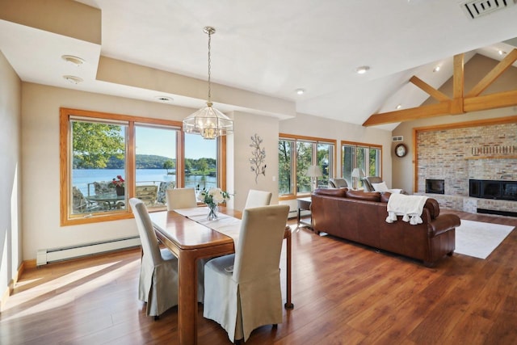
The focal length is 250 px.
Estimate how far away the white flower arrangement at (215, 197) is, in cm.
273.2
